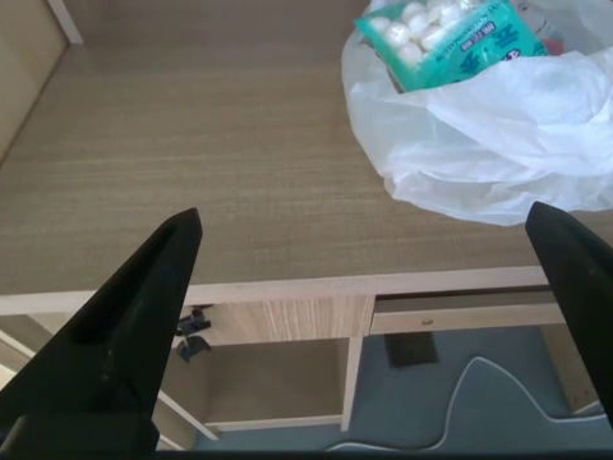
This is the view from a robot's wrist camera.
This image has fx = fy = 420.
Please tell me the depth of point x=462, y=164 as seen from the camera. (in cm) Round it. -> About 24cm.
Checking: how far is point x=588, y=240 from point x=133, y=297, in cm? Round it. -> About 11cm.
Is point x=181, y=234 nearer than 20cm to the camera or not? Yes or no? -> Yes.
